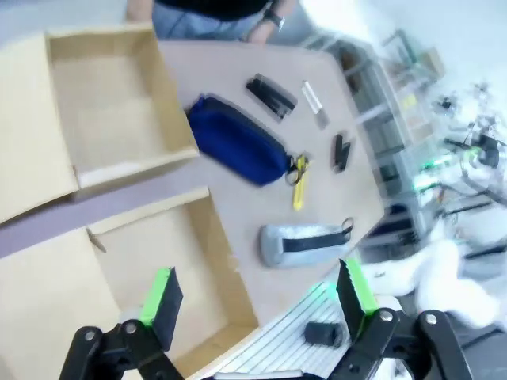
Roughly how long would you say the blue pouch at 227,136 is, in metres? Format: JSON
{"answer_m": 0.209}
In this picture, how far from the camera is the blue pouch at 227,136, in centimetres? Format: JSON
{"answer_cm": 50.9}
